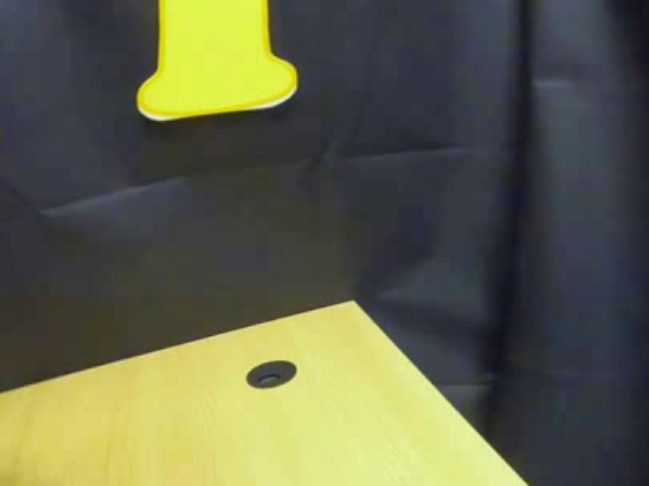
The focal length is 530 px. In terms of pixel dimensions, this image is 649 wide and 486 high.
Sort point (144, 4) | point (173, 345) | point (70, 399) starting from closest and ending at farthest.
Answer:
point (144, 4) < point (70, 399) < point (173, 345)

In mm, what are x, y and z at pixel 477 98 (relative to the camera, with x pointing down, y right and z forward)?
(-199, 172, 573)

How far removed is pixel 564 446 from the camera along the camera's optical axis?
1.803ft

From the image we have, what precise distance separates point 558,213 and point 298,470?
1.319 ft

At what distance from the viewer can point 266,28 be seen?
50.8 cm

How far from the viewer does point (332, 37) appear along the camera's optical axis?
1.732ft

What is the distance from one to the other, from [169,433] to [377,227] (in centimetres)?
36.4

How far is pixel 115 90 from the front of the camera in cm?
49.6

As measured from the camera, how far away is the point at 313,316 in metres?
0.656

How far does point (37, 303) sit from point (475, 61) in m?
0.600

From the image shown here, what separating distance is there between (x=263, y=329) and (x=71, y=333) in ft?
0.808

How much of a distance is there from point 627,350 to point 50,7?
2.428 ft

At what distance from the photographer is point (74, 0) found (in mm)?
442

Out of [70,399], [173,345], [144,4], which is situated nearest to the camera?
[144,4]

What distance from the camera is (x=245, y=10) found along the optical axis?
19.48 inches

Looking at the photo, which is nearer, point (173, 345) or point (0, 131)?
point (0, 131)

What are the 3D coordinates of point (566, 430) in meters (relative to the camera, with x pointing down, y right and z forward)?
(0.252, 0.298, 0.546)

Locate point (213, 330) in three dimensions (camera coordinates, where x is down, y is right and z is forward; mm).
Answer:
(122, -143, 641)

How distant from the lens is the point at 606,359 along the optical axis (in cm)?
49.9

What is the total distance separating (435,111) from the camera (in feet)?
1.919

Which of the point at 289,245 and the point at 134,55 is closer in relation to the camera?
the point at 134,55

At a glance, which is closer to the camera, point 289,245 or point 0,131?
point 0,131

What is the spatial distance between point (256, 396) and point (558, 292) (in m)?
0.354
